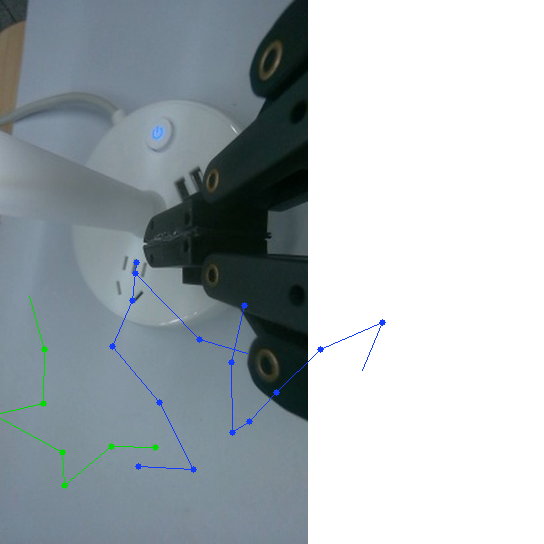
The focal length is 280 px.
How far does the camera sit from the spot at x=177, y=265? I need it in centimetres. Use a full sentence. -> The picture puts the spot at x=177, y=265 at a depth of 8.5 cm.
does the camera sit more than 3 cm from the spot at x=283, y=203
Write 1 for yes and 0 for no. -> 1
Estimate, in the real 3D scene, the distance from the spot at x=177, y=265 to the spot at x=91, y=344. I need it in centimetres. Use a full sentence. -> The Euclidean distance from the spot at x=177, y=265 to the spot at x=91, y=344 measures 14.4 cm.
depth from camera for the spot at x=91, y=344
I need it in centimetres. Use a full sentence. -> The range from the camera to the spot at x=91, y=344 is 20.6 cm.
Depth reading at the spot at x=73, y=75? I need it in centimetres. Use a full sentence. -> The spot at x=73, y=75 is at a depth of 21.7 cm.
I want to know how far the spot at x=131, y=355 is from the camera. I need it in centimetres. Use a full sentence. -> From where the picture was taken, the spot at x=131, y=355 is about 18.7 cm away.
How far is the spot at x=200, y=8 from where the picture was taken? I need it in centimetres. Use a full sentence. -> From the look of it, the spot at x=200, y=8 is 16.3 cm from the camera.
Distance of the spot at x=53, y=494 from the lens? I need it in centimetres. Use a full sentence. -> The spot at x=53, y=494 lies at roughly 22.8 cm from the camera.
